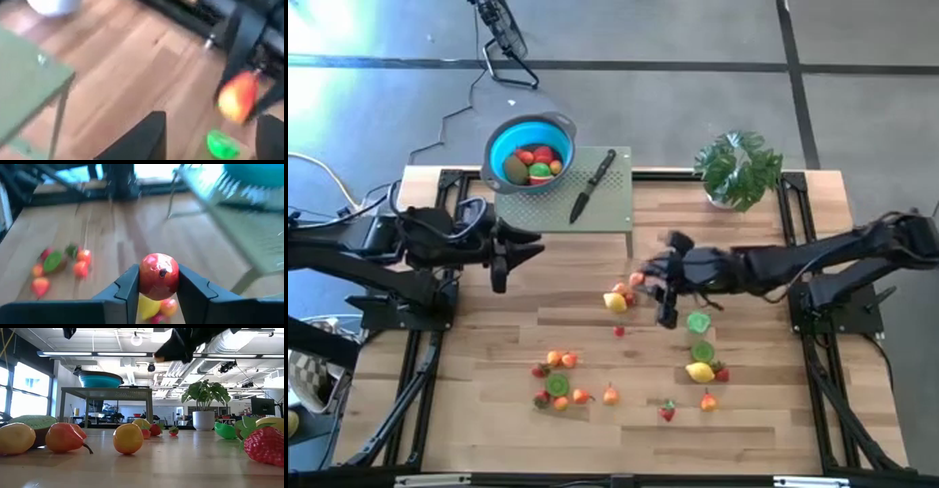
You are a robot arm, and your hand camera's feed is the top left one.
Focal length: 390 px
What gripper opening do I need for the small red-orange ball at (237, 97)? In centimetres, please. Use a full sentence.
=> A gripper closing on the small red-orange ball at (237, 97) needs an opening of about 2.9 centimetres.
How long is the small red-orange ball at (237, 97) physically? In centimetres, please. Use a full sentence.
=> The length of the small red-orange ball at (237, 97) is about 4.1 centimetres.
